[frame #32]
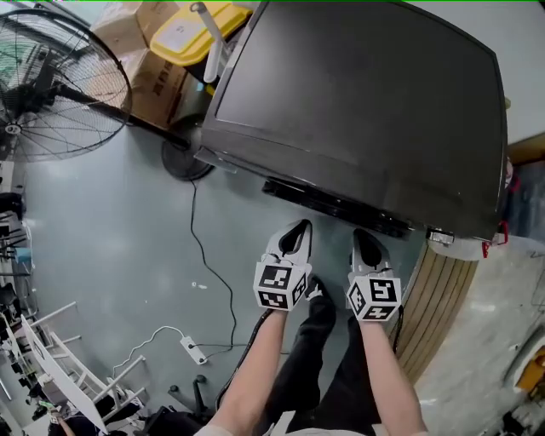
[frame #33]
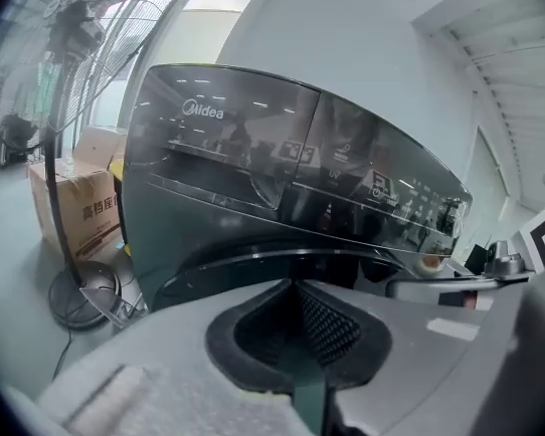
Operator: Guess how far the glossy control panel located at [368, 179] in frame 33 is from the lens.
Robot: 12.4 centimeters.
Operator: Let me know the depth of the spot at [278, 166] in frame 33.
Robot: 12.6 centimeters.
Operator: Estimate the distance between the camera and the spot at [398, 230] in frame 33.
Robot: 14.3 centimeters.
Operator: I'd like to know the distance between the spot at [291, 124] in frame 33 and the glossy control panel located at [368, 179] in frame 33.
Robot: 8.8 centimeters.
